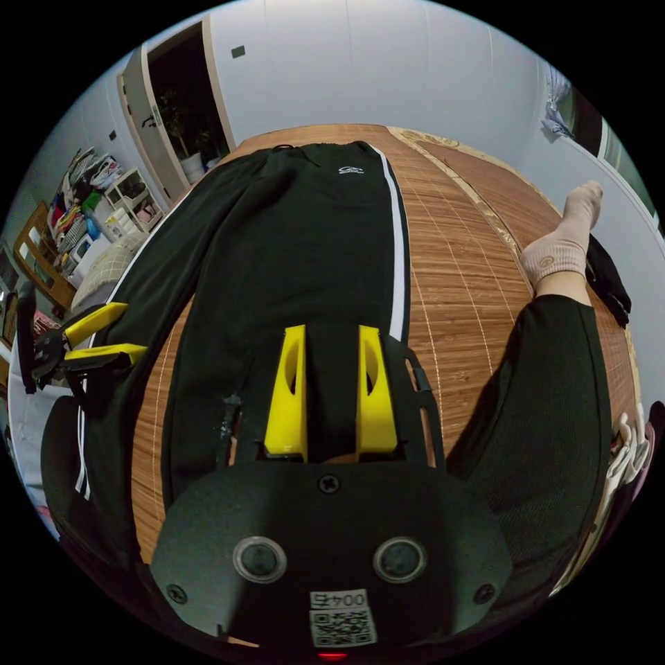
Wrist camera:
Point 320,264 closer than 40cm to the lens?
Yes

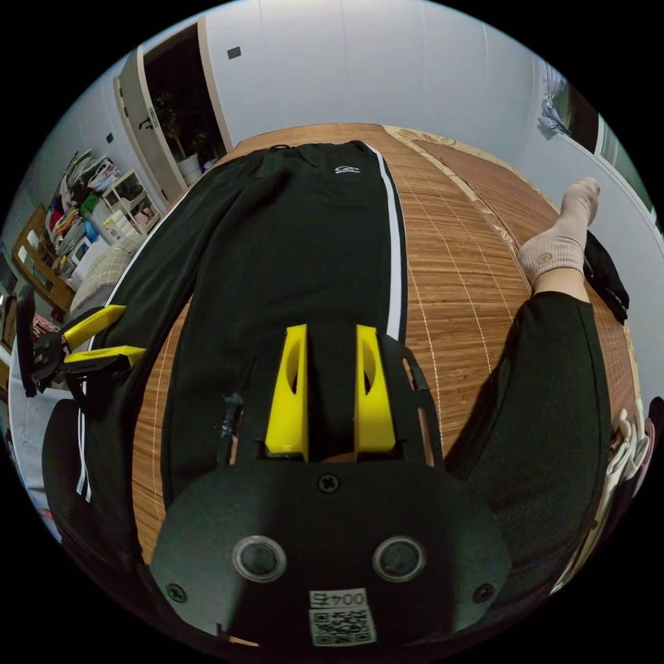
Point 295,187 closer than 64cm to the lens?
Yes

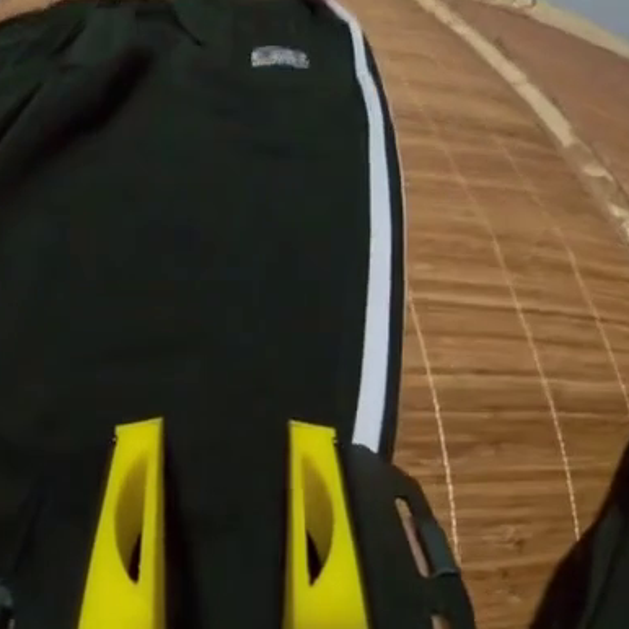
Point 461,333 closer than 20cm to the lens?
No

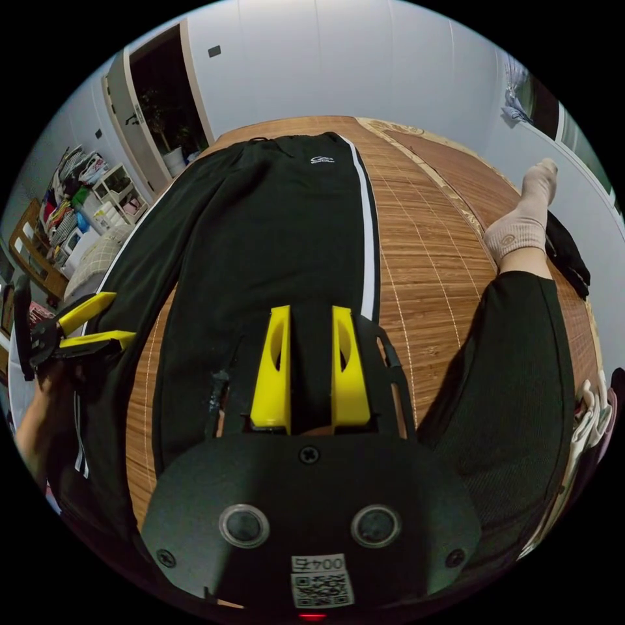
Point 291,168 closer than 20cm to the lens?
No

